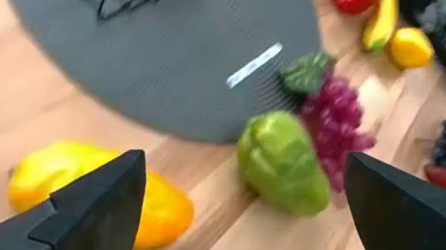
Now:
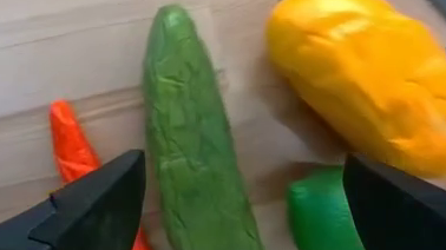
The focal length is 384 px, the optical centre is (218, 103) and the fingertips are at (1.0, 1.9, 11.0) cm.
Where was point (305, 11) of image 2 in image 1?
[29, 178]
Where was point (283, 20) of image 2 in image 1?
[16, 192]
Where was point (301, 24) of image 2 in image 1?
[29, 189]
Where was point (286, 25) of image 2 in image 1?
[19, 194]
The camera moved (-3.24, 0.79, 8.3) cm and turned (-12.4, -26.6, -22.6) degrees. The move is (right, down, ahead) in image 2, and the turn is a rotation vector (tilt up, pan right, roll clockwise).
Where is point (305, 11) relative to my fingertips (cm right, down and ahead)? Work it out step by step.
Match in image 1: (29, 178)
Lens distortion: small
Corrected for the turn = (29, 178) rotated by (12.4, 26.6, 22.6) degrees = (221, 54)
Disparity in x = 221 - 305 = -84 px
Pixels from centre = 221 - 218 = 3 px
Depth = (focal length × move right - pixels from centre × move ahead) / disparity = (384 × (-3.24) - 3 × 8.3) / (-84) = (-1244.16 - 24.9) / (-84) = -1269.06 / (-84) = 15.1 cm
Right of the camera = (x - centre x) × depth / focal length = (305 - 218) × 15.1 / 384 = 3.4 cm
Down from the camera = (y - centre y) × depth / focal length = (11 - 103) × 15.1 / 384 = -3.6 cm
Offset = (right, down, depth) - fingertips = (3.4, -3.6, 15.1) - (1.0, 1.9, 11.0) = (2.4, -5.5, 4.1) cm
Is that point where the fingertips would close? no
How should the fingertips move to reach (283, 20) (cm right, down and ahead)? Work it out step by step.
Match in image 1: (16, 192)
Lens distortion: small
Corrected for the turn = (16, 192) rotated by (12.4, 26.6, 22.6) degrees = (207, 62)
Disparity in x = 207 - 283 = -76 px
Pixels from centre = 207 - 218 = -11 px
Depth = (focal length × move right - pixels from centre × move ahead) / disparity = (384 × (-3.24) - (-11) × 8.3) / (-76) = (-1244.16 - (-91.3)) / (-76) = -1152.86 / (-76) = 15.2 cm
Right of the camera = (x - centre x) × depth / focal length = (283 - 218) × 15.2 / 384 = 2.6 cm
Down from the camera = (y - centre y) × depth / focal length = (20 - 103) × 15.2 / 384 = -3.3 cm
Offset = (right, down, depth) - fingertips = (2.6, -3.3, 15.2) - (1.0, 1.9, 11.0) = (1.6, -5.2, 4.2) cm
Is that point where the fingertips would close? no
